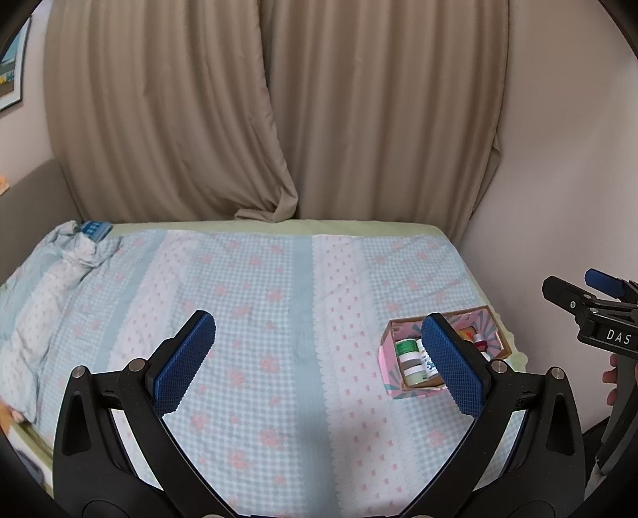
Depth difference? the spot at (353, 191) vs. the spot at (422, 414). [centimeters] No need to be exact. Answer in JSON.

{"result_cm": 59}

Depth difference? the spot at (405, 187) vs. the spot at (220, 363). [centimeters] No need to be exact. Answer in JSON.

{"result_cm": 50}

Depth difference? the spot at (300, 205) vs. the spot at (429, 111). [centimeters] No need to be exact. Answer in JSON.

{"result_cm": 28}

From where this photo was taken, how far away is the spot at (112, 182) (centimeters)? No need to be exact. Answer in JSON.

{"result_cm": 91}

